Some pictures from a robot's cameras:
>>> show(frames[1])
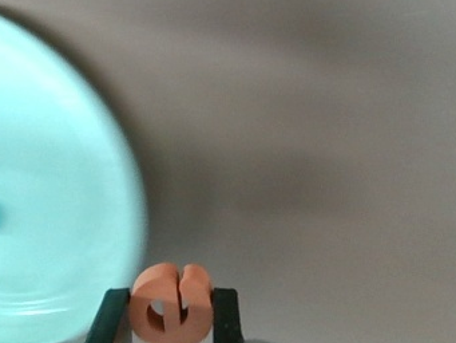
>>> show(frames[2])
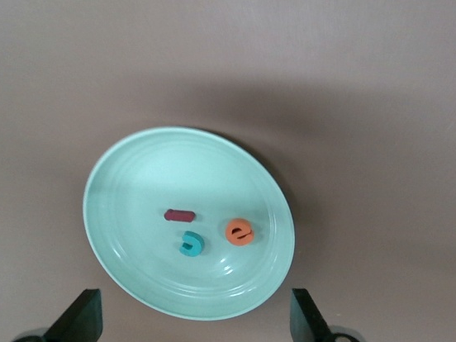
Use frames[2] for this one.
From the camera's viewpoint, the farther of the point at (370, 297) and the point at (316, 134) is the point at (370, 297).
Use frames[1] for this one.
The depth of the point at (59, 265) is 278 mm.
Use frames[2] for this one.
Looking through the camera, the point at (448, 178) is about 258 mm away.
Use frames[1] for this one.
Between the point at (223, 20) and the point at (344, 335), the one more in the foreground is the point at (223, 20).
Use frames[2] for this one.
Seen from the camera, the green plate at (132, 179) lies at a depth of 297 mm.
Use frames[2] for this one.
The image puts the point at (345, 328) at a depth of 325 mm.
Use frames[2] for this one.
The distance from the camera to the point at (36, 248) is 358 mm.
